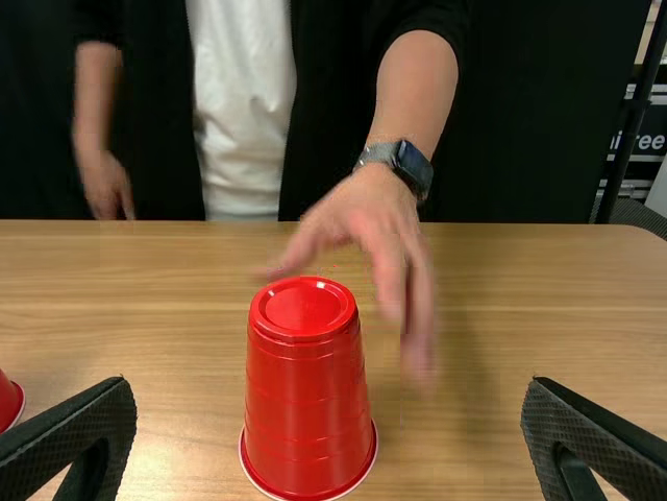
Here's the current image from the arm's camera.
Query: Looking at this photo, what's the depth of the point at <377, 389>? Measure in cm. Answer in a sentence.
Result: The distance between the lens and the point at <377, 389> is 32.5 cm.
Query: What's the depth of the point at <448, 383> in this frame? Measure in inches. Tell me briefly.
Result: The point at <448, 383> sits 13.0 in from the camera.
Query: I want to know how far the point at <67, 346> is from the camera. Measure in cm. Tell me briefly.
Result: The point at <67, 346> is at a depth of 37.4 cm.
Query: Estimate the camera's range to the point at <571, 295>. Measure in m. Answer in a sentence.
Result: From where the picture was taken, the point at <571, 295> is about 0.447 m away.
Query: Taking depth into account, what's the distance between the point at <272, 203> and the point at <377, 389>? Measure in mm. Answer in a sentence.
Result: The direct distance between the point at <272, 203> and the point at <377, 389> works out to 423 mm.
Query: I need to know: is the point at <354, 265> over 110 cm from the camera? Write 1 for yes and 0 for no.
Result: 0
